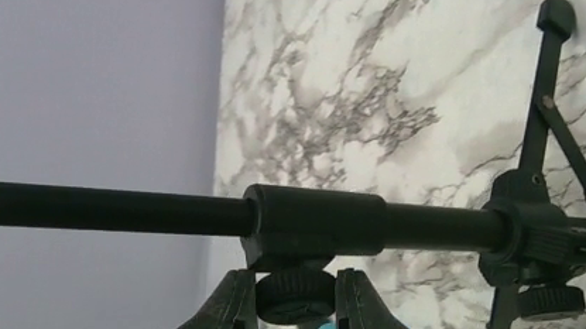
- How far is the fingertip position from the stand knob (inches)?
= 0.5
